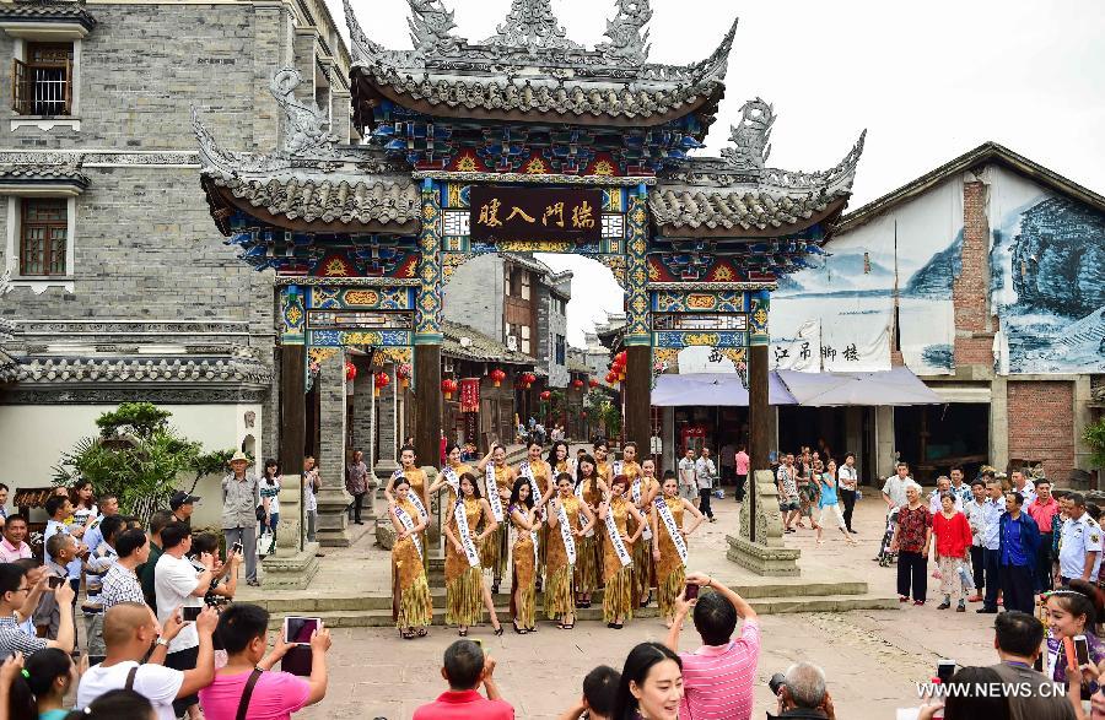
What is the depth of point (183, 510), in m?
8.38
